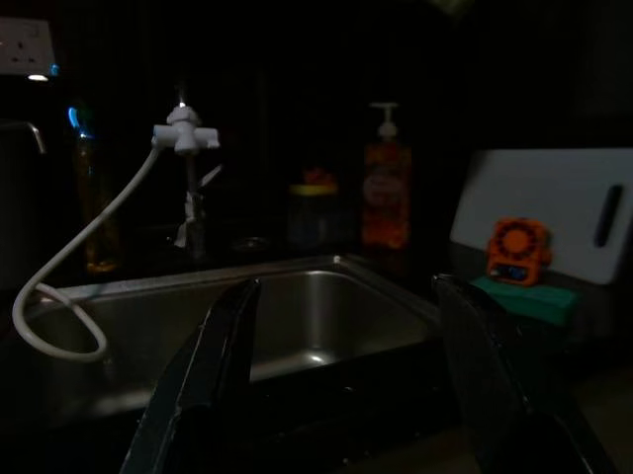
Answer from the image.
In terms of depth, which comes first from the camera: point 459,271 or point 16,312? Reply in plain English.
Point 16,312 sits closer.
Which of point 393,226 and point 504,262 is the camera farther from? Reply in plain English.
Point 393,226 sits farther back.
How far from the camera would you say point 143,343 is, in inches? Reply in plain English.
I'd say 26 in.
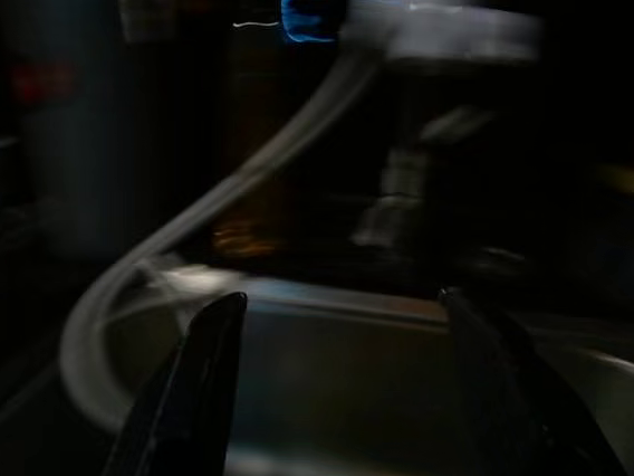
In terms of depth, which comes first from the camera: point 511,13 or point 567,352? Reply in plain English.
Point 511,13 sits closer.
Which of point 397,339 and point 201,389 is the camera farther from? Reply in plain English.
Point 397,339 sits farther back.
How far from the camera would you say point 68,51 is, in inches? Reply in plain English.
I'd say 14 in.
